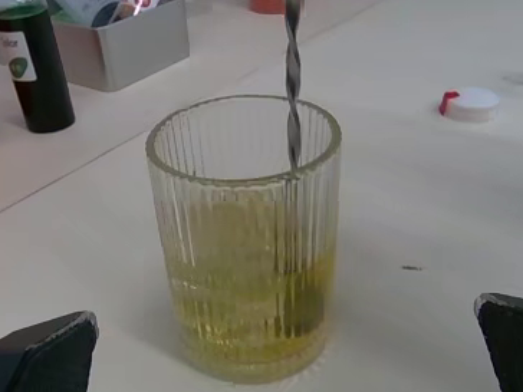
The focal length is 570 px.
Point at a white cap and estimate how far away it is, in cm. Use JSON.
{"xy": [467, 104], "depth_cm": 39.3}
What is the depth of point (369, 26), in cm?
57.5
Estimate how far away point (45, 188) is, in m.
0.37
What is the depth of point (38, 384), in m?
0.07
